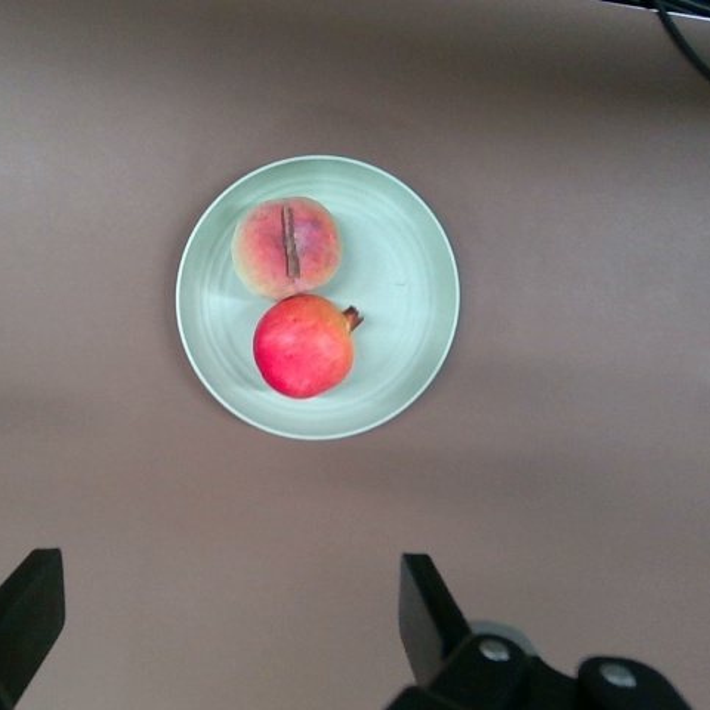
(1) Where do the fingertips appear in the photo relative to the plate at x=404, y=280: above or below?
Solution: Below.
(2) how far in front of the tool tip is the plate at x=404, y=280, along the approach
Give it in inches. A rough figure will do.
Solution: 13in.
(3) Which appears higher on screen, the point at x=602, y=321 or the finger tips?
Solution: The point at x=602, y=321.
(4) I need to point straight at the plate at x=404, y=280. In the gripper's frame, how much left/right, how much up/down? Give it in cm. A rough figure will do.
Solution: Right: 12cm, up: 9cm.
